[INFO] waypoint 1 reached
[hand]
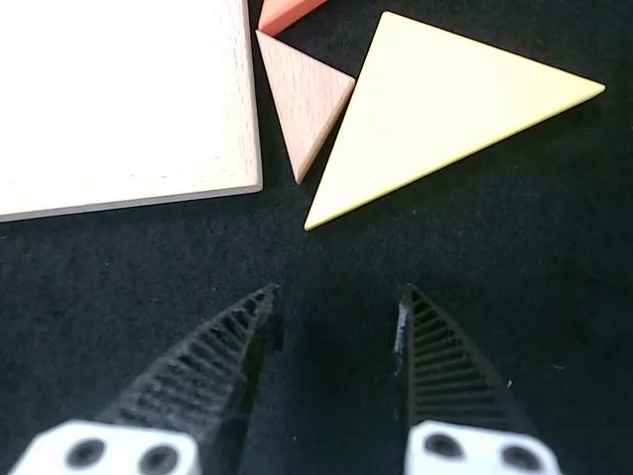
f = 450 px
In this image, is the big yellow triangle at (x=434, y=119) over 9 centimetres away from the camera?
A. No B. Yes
B.
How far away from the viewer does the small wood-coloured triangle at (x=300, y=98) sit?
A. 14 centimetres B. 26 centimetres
A.
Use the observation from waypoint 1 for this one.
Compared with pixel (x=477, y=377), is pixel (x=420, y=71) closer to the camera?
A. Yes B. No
B.
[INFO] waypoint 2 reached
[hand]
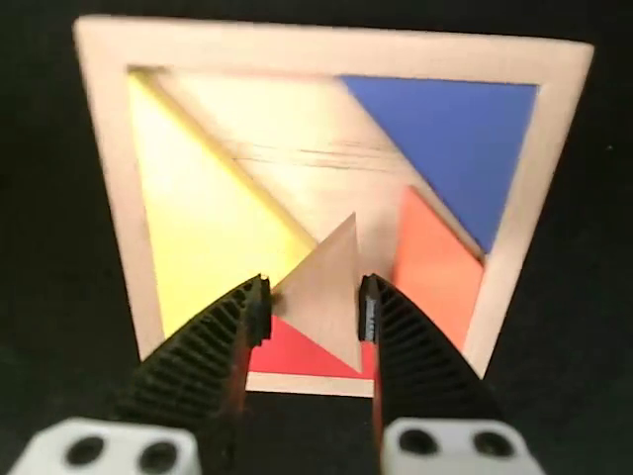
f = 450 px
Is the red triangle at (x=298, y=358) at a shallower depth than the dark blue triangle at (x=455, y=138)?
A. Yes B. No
B.
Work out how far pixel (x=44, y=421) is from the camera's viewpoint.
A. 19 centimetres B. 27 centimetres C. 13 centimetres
A.
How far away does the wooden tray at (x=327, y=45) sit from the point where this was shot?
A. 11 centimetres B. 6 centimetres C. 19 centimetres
A.
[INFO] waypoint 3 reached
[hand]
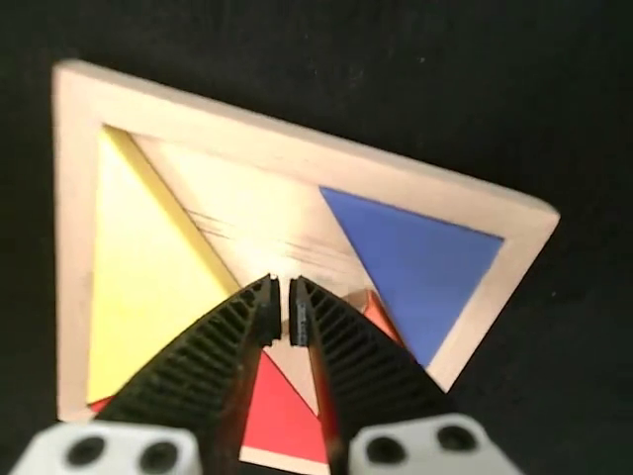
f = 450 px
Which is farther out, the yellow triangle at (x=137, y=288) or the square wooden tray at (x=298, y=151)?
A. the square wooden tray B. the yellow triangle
B.
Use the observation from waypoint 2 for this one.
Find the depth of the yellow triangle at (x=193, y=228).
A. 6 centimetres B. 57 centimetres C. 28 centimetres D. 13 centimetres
D.
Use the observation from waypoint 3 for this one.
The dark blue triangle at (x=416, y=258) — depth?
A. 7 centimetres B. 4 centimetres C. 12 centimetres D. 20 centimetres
C.
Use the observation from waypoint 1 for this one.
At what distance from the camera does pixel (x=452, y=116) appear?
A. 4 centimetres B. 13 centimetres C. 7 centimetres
B.
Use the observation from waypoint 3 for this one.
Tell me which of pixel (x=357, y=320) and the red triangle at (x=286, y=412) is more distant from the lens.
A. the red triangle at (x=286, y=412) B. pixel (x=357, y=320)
A.
